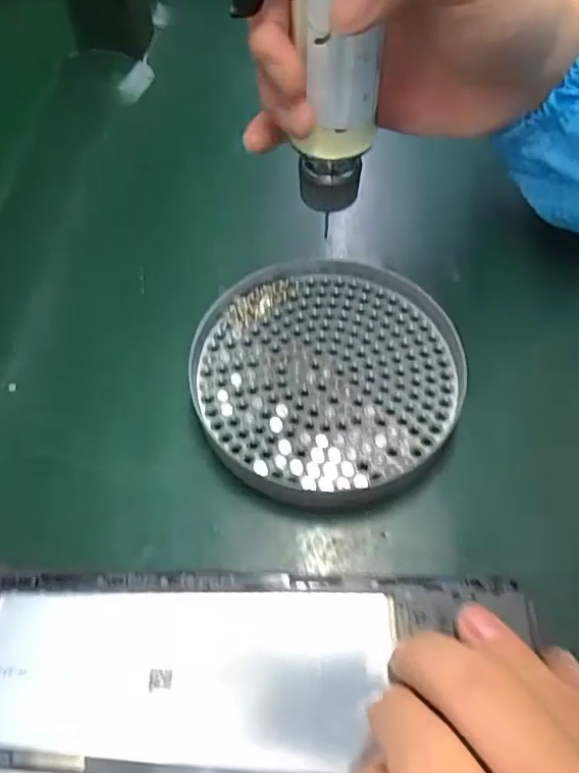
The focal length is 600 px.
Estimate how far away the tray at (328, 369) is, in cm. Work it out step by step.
Edges: (188, 385), (467, 385)
True span ≈ 12.0 cm
Span in the image = 467 − 188 = 279 px
Distance = focal length × true span ÷ span in the image = 600 × 12.0 ÷ 279 = 25.8 cm
